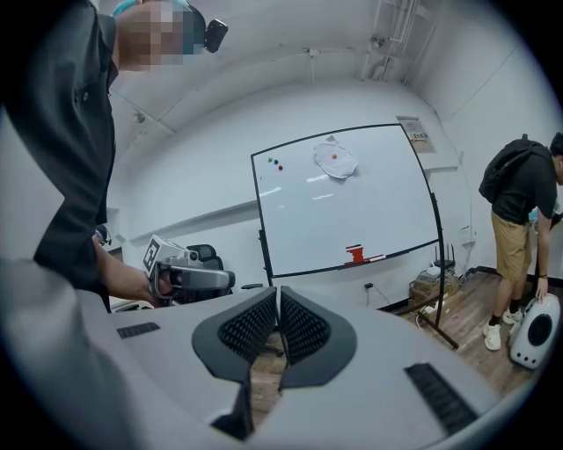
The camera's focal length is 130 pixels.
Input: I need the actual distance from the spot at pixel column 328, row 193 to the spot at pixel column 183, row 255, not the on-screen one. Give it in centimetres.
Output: 76.4 cm
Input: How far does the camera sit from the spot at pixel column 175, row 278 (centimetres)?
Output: 16.2 cm
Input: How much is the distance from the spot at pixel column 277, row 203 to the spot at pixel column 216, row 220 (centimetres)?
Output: 93.2 cm
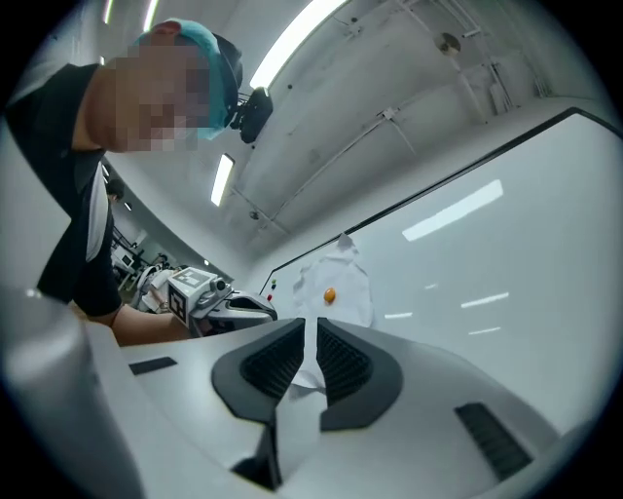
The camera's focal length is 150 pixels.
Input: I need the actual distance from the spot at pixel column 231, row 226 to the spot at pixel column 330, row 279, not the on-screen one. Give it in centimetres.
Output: 378.5 cm
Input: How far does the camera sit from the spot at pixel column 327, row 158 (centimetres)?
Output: 167.1 cm
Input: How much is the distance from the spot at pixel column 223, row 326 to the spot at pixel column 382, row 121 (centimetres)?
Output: 155.7 cm
